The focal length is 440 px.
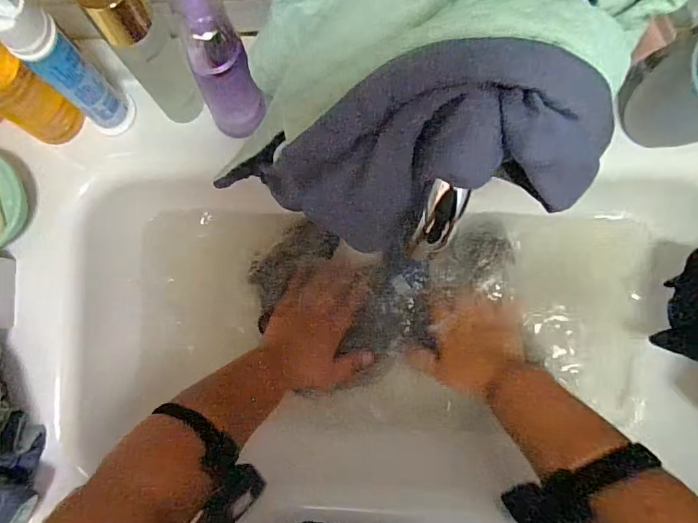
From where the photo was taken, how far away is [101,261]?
438 mm

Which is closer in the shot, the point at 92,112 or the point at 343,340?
the point at 92,112

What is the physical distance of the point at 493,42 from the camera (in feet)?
0.58

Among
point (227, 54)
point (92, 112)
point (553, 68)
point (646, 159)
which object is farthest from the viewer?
point (646, 159)

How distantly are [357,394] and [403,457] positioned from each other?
0.08 metres

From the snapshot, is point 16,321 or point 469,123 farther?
point 16,321

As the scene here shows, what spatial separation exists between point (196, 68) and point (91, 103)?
119 millimetres

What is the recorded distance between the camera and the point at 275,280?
50.9 cm

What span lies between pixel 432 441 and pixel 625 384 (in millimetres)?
233

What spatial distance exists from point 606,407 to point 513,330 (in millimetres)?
139

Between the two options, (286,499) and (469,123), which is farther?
(286,499)

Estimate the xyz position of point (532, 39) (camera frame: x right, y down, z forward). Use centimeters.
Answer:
(6.4, -7.8, 17.6)

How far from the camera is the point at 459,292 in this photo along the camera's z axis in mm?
528

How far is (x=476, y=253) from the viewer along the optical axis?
53.1cm

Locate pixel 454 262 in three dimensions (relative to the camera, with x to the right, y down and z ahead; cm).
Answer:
(11.8, 0.5, 52.9)

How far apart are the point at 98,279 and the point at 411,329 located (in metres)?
0.35

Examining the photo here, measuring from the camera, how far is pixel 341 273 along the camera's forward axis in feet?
1.71

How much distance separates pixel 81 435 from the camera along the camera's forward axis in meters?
0.41

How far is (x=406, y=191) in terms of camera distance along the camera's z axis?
225 mm

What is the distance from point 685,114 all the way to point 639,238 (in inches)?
5.75

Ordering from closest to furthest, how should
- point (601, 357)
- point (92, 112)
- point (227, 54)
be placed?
point (227, 54)
point (92, 112)
point (601, 357)

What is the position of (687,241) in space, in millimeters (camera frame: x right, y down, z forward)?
(343, -16, 506)

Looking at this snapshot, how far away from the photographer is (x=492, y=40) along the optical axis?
0.18m
